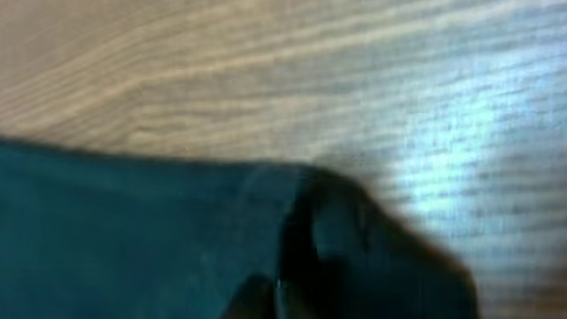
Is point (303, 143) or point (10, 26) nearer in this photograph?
point (303, 143)

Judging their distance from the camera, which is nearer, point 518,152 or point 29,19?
point 518,152

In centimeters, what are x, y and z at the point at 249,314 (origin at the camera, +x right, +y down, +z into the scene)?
(-0.6, 2.6, 7.4)

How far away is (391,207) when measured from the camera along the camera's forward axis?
0.423 ft

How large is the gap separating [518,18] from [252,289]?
9.6 centimetres

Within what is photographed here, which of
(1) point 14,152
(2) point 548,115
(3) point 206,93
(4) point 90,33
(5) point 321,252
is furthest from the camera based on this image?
(1) point 14,152

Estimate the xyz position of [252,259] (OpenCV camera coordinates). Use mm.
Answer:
(-10, 33, 148)

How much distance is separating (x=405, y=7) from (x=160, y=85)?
0.10 m

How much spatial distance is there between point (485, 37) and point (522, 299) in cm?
6.8

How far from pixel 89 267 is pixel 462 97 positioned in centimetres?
16.0

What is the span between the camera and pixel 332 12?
140mm

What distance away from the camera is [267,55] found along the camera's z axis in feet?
0.50

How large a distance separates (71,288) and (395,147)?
152 millimetres

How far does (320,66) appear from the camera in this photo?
5.58 inches

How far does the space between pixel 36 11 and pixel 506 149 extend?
22.2 centimetres

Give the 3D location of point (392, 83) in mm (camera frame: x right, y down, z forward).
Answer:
(32, -22, 131)

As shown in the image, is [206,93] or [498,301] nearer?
[498,301]

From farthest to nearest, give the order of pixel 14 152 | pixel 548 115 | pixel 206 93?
1. pixel 14 152
2. pixel 206 93
3. pixel 548 115

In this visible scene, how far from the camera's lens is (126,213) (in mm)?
180

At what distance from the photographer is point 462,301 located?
11.8 centimetres

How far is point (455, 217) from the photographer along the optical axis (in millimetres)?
121

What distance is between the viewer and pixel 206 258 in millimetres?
158

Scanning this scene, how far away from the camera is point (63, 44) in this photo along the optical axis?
0.21 meters
